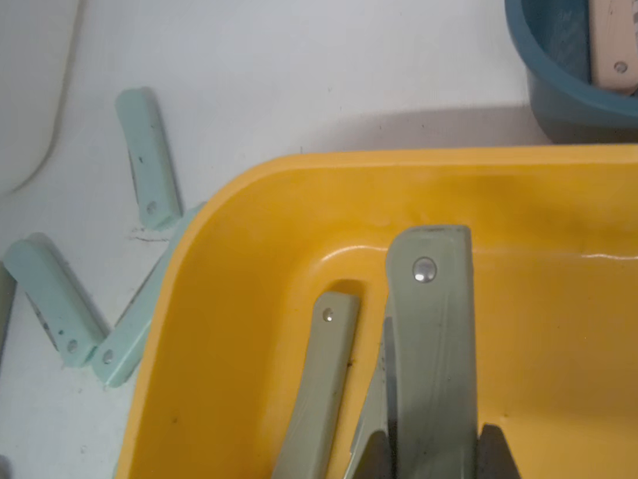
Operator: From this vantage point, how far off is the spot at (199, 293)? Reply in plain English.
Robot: The camera's distance to the spot at (199, 293) comes out to 15.9 centimeters.
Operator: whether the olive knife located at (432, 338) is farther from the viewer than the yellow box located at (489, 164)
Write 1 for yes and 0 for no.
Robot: 0
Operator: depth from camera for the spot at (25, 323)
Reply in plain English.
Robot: The depth at the spot at (25, 323) is 26.5 centimeters.
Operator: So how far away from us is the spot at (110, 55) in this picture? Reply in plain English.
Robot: Judging by eye, the spot at (110, 55) is 30.2 centimeters from the camera.
